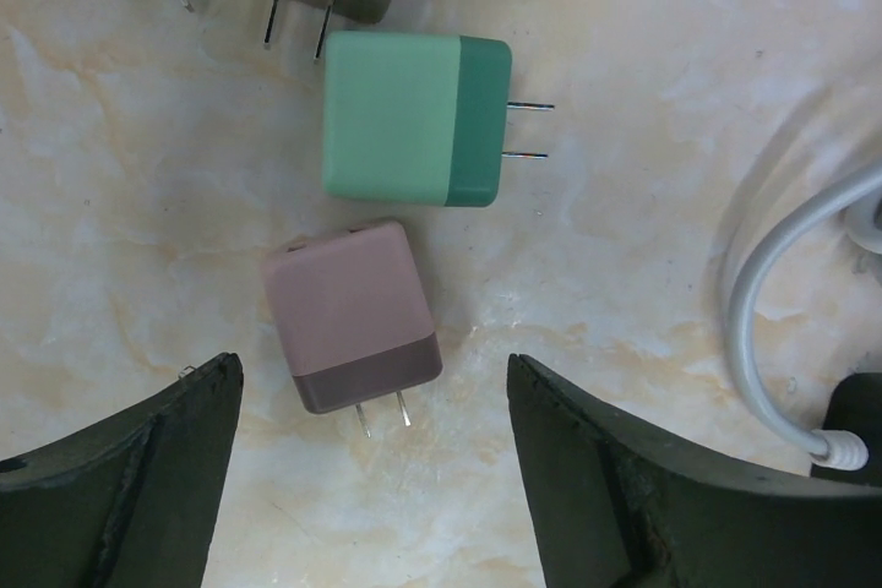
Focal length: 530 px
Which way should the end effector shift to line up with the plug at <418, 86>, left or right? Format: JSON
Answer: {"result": "right"}
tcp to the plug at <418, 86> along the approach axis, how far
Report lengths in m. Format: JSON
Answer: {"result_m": 0.038}
